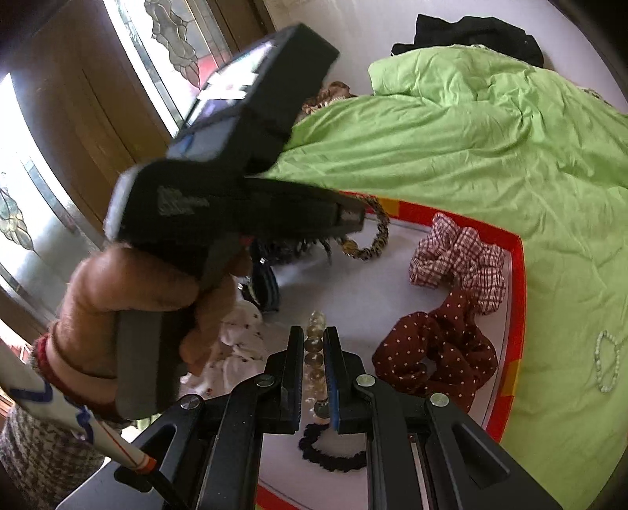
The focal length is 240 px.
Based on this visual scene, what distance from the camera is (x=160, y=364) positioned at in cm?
9.3

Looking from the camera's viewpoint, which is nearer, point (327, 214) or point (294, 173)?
point (327, 214)

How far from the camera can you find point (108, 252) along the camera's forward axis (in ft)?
0.212

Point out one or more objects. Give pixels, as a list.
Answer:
- bead bracelet (314,349)

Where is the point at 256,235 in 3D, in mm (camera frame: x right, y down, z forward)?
(-18, -12, 79)

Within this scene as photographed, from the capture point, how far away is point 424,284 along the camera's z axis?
159 millimetres

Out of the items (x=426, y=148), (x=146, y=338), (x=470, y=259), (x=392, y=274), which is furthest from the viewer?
(x=426, y=148)

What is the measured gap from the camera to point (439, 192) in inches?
9.80

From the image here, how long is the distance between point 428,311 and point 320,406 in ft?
0.349

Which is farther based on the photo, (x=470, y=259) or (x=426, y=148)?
(x=426, y=148)

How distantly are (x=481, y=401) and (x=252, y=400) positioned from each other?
149 mm

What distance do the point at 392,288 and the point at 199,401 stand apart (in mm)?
160

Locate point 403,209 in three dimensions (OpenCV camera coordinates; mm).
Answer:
(89, -59, 214)

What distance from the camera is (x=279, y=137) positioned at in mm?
77

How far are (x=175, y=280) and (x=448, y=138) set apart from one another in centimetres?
39.7

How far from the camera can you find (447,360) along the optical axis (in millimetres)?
115

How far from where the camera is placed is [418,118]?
0.318 meters

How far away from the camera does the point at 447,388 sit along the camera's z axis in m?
0.108
